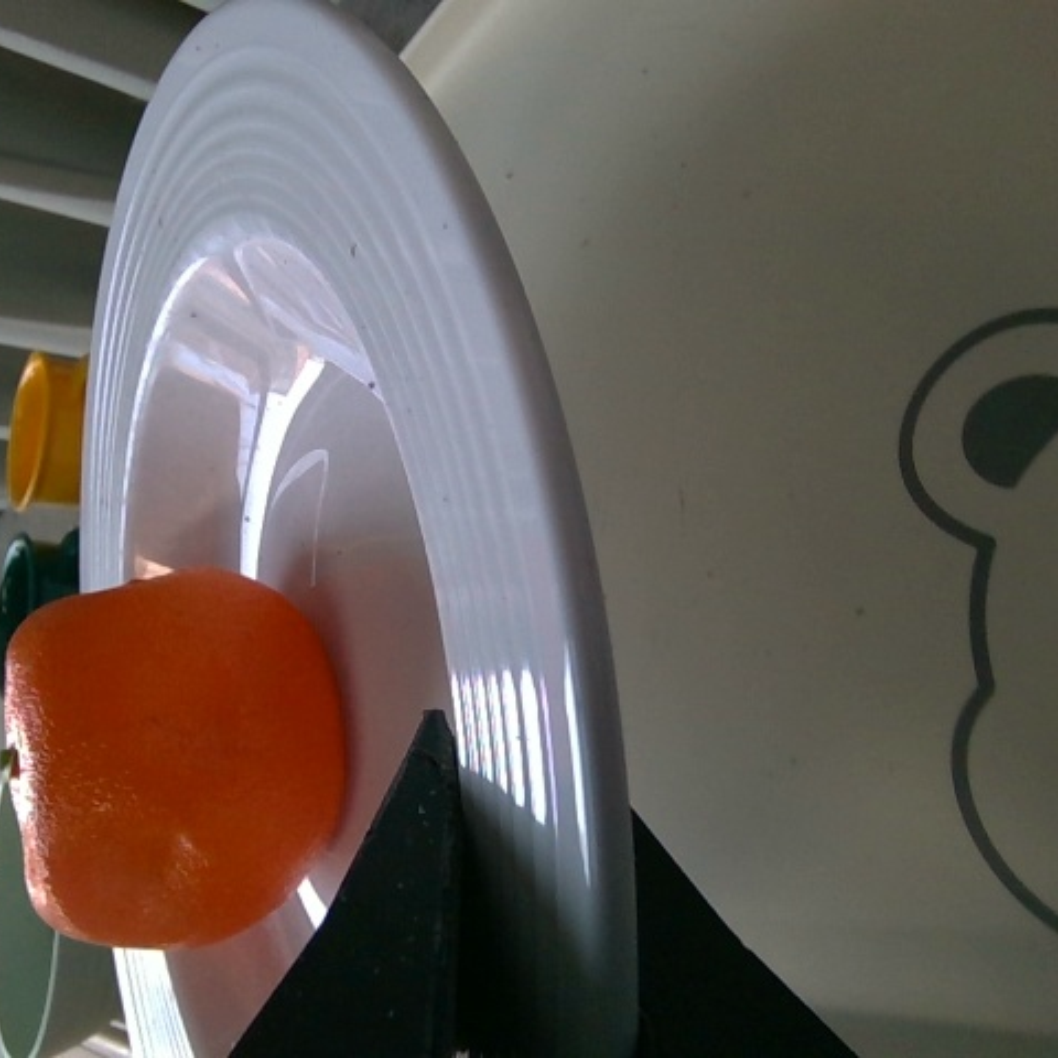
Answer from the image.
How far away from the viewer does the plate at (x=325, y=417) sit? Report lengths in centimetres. Approx. 16.7 cm.
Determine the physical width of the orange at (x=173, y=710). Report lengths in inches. Approx. 2.3 in.
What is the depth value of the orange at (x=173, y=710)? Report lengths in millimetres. Approx. 146 mm.
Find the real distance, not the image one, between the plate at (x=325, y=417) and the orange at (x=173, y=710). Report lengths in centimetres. Approx. 6.0 cm.
